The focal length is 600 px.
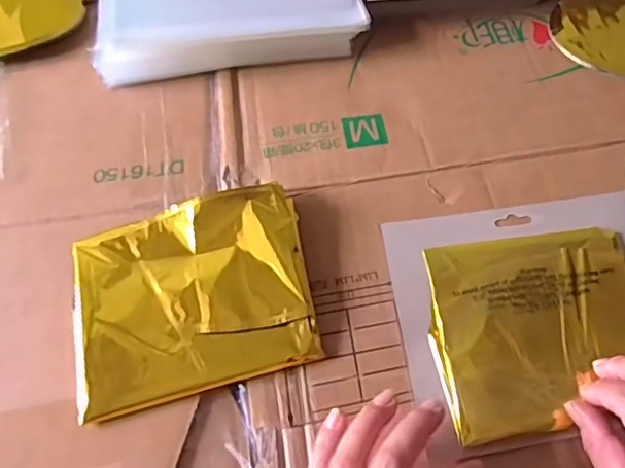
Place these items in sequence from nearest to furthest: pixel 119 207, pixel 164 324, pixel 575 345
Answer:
pixel 575 345, pixel 164 324, pixel 119 207

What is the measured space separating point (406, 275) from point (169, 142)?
0.222 metres

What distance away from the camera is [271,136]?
19.19 inches

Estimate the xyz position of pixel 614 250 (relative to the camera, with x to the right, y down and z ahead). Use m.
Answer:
(0.217, 0.013, 0.396)

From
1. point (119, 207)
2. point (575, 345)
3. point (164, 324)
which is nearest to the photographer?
point (575, 345)

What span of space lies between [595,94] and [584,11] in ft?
0.353

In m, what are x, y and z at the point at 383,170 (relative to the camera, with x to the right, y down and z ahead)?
(0.058, -0.050, 0.459)

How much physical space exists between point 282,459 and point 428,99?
0.301 meters

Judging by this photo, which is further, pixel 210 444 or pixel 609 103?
pixel 609 103

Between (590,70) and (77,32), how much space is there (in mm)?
465

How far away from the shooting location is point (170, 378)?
389 millimetres

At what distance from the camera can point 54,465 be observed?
37.8 centimetres

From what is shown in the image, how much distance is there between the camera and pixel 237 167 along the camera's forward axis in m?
0.477

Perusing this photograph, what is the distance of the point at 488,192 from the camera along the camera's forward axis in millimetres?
438

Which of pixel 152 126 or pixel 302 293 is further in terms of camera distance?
pixel 152 126

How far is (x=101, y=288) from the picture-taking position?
418 mm

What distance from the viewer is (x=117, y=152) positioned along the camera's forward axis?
0.497 metres

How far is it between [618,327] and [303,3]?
374 mm

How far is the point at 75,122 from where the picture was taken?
51.6 centimetres

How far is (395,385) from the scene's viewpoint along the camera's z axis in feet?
1.233

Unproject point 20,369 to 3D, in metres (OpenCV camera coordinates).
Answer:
(-0.170, 0.080, 0.406)

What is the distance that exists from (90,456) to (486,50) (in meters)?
0.434

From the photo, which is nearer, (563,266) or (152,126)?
(563,266)
